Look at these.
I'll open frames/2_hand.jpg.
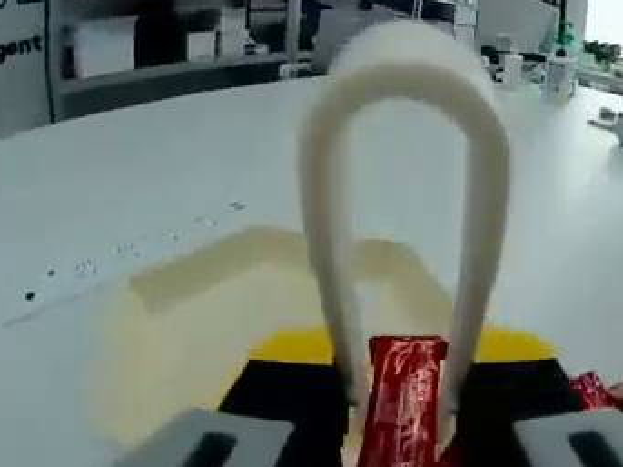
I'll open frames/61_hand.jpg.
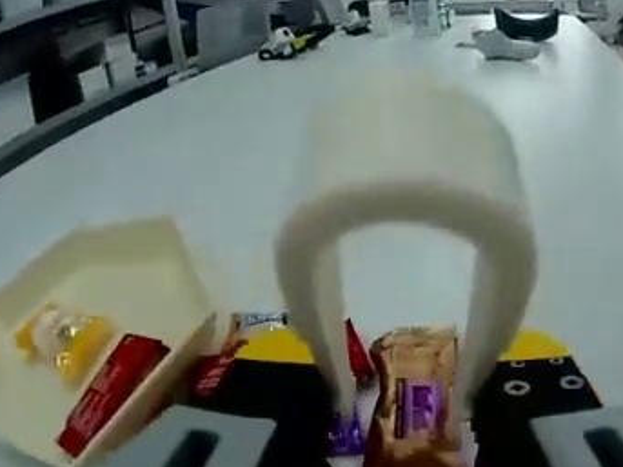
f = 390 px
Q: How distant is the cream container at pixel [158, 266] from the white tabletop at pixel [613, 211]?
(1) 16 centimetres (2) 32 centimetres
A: (2) 32 centimetres
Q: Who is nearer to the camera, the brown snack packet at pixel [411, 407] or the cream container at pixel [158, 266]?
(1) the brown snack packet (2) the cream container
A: (1) the brown snack packet
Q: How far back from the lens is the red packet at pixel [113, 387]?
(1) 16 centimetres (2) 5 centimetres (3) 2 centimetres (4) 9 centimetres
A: (1) 16 centimetres
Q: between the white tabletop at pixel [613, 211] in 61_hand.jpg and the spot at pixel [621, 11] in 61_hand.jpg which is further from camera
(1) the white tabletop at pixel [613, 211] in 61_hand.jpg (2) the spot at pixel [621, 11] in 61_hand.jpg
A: (2) the spot at pixel [621, 11] in 61_hand.jpg
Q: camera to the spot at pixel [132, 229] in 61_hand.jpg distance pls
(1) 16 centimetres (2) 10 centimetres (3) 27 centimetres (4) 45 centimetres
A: (3) 27 centimetres
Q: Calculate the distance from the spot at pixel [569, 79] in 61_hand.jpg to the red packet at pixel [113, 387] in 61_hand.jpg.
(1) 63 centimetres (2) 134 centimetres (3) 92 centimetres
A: (1) 63 centimetres
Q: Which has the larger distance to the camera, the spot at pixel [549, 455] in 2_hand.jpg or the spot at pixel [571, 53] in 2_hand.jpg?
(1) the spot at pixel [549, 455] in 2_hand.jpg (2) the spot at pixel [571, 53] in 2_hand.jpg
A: (2) the spot at pixel [571, 53] in 2_hand.jpg
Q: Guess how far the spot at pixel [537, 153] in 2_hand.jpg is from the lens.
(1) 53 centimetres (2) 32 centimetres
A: (1) 53 centimetres
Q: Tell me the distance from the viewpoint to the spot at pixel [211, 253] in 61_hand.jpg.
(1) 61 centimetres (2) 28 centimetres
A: (2) 28 centimetres
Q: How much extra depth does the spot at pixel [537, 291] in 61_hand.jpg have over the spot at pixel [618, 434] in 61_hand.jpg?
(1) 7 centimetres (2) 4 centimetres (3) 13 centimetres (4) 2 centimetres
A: (3) 13 centimetres
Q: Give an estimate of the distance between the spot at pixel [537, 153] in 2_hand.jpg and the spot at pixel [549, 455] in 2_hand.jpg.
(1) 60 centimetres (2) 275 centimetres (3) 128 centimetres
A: (1) 60 centimetres
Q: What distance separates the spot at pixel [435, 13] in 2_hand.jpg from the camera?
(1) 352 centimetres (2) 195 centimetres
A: (1) 352 centimetres
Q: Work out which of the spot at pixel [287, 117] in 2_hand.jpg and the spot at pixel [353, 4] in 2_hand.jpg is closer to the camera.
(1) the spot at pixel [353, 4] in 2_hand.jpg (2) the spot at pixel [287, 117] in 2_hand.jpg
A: (2) the spot at pixel [287, 117] in 2_hand.jpg
